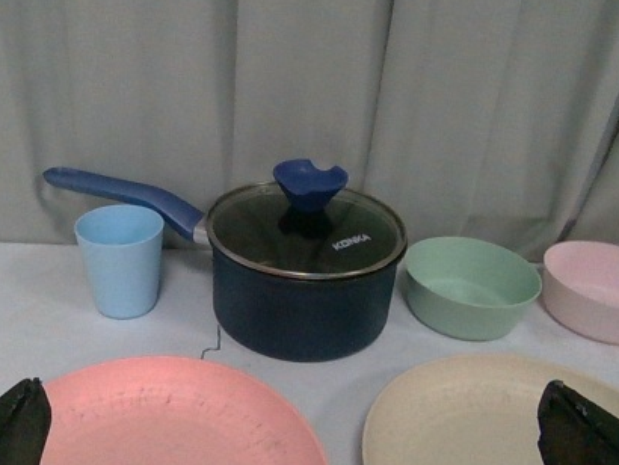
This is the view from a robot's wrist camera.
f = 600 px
Q: How big a vertical shift, in the gripper's own frame, aims the gripper at the cream-beige plate at <453, 461>, in m? Count down as positive.
A: +0.254
Q: The cream-beige plate at <453, 461> — depth, in m?
A: 0.407
Q: Would you say the cream-beige plate at <453, 461> is left or right of the gripper?
A: right
